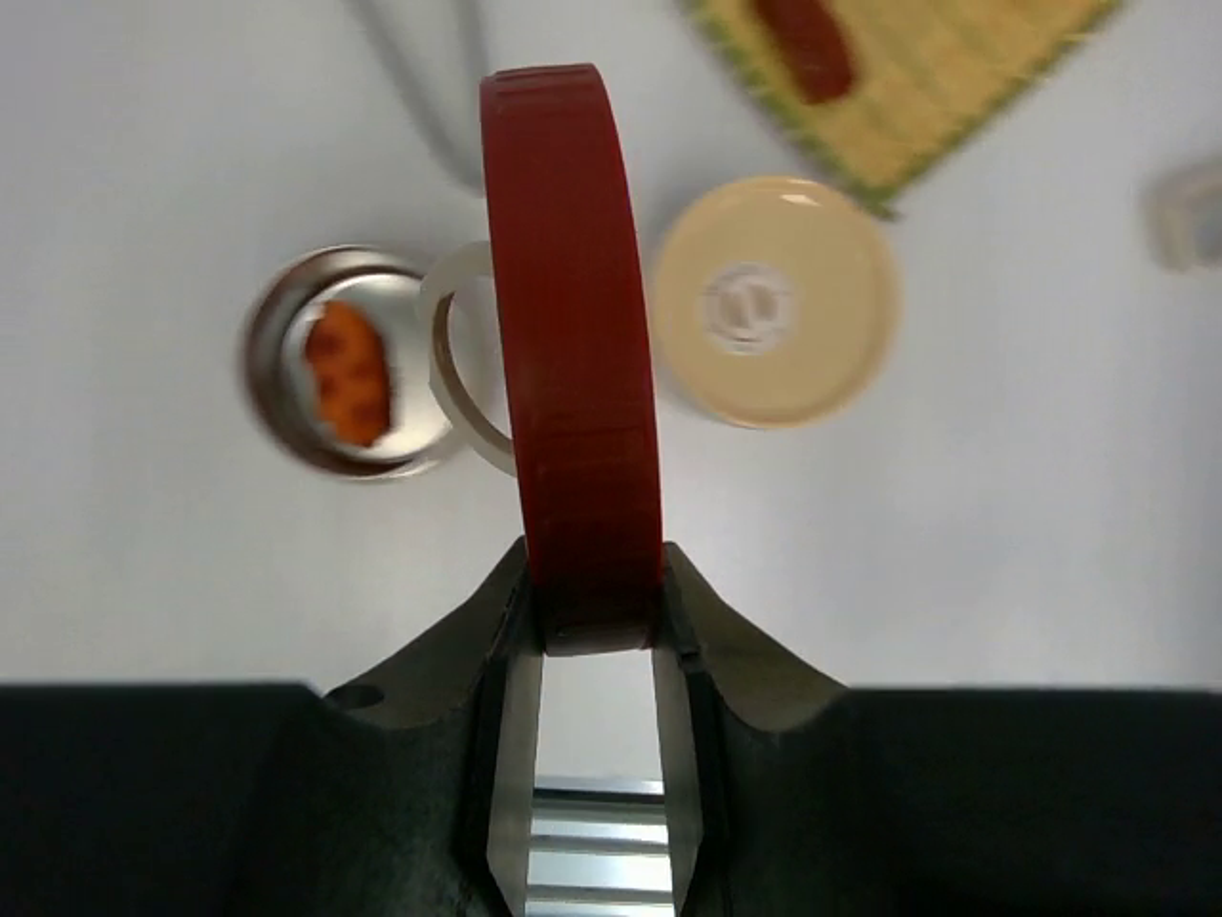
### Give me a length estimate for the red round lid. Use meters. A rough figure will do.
0.10 meters

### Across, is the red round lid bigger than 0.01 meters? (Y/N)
Y

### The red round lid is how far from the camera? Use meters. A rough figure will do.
0.11 meters

